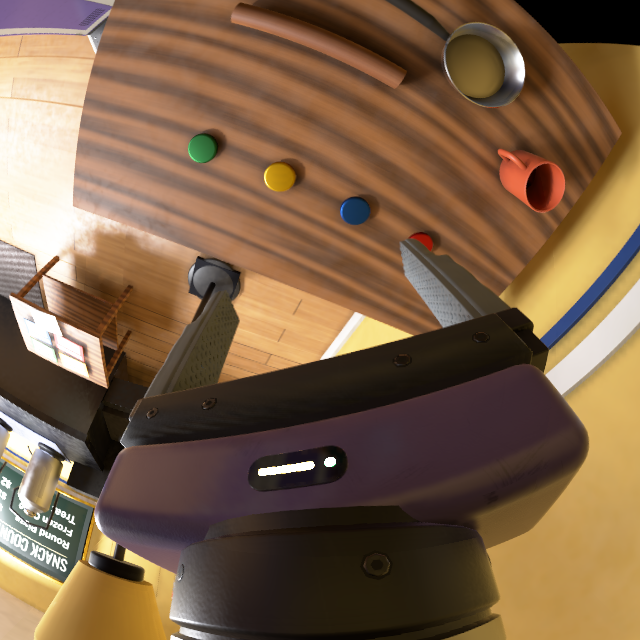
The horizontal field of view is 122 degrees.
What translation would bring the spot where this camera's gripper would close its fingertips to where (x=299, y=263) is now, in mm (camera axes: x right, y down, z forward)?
(-36, -84, 382)

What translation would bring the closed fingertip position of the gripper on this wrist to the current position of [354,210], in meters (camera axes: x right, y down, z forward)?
(0.061, -0.162, 0.300)

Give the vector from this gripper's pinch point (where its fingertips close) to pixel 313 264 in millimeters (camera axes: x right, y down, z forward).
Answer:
(-10, -82, 384)

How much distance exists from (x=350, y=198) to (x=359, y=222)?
0.152 feet

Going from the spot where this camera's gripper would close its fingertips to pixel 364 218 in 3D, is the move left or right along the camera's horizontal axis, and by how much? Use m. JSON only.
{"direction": "right", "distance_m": 0.079}

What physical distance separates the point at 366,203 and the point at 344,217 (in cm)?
4.5

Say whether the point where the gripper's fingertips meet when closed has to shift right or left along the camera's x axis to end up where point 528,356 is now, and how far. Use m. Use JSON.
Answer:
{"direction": "right", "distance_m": 0.050}

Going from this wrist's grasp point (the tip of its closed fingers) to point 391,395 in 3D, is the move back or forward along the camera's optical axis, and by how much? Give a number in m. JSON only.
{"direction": "back", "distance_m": 0.124}

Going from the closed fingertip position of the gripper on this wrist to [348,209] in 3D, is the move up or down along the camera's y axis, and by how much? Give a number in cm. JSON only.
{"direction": "up", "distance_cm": 16.3}

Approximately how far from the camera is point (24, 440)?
225.0 centimetres

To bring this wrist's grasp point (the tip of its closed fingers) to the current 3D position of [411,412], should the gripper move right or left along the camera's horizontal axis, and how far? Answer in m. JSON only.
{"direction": "right", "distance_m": 0.020}

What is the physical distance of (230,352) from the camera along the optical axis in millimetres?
2023

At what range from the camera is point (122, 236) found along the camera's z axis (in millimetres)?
1410

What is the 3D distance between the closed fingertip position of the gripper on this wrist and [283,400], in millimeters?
124

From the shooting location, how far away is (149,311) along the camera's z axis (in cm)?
178.0

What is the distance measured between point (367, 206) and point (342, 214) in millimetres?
45

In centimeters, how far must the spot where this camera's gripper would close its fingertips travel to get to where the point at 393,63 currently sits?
37.3

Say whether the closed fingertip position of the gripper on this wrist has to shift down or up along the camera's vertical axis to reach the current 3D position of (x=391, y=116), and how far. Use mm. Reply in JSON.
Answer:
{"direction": "up", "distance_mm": 291}

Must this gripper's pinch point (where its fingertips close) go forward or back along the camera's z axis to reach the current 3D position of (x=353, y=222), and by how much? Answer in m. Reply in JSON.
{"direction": "forward", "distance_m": 0.315}

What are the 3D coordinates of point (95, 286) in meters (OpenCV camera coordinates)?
(-1.516, -0.226, 1.634)
